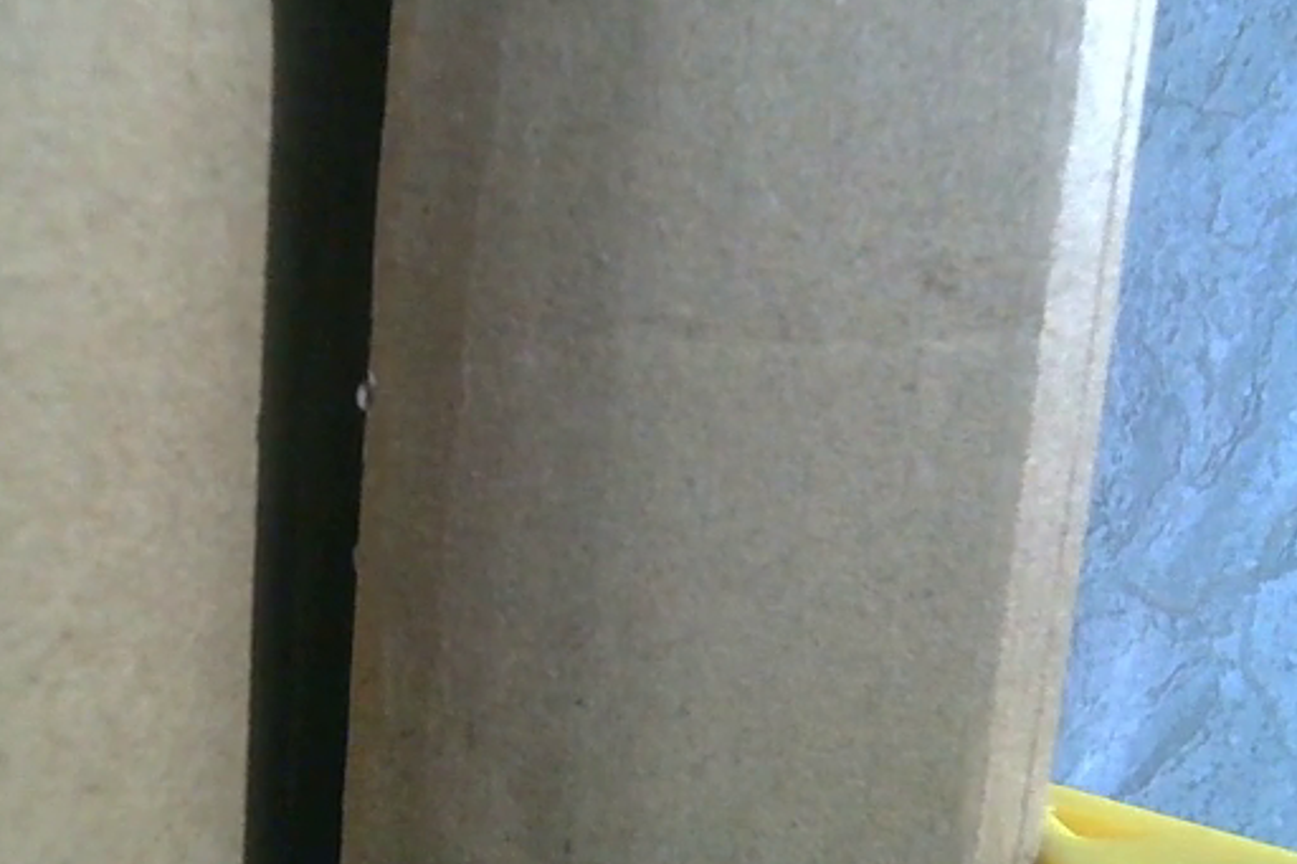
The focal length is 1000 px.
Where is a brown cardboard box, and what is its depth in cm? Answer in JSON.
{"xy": [758, 138], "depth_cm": 6.4}
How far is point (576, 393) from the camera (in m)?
0.067
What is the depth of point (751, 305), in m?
0.065
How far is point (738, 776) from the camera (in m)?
0.067
